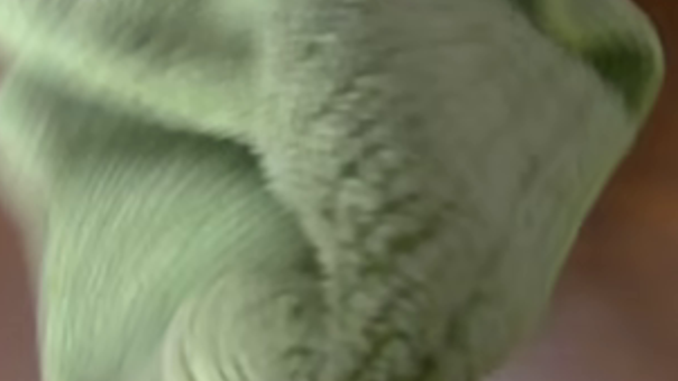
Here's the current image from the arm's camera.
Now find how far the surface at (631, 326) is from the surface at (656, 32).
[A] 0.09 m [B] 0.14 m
[A] 0.09 m
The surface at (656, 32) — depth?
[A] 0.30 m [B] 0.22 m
[B] 0.22 m
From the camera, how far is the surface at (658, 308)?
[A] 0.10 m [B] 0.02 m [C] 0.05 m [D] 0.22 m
[D] 0.22 m
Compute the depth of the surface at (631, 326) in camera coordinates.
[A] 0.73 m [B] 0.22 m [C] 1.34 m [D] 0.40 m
[B] 0.22 m
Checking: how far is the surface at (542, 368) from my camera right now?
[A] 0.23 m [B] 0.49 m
[A] 0.23 m
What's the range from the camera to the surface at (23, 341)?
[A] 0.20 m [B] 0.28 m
[B] 0.28 m
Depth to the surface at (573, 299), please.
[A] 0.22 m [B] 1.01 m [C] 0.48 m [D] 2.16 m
[A] 0.22 m
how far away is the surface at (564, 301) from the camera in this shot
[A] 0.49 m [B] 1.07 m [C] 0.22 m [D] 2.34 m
[C] 0.22 m
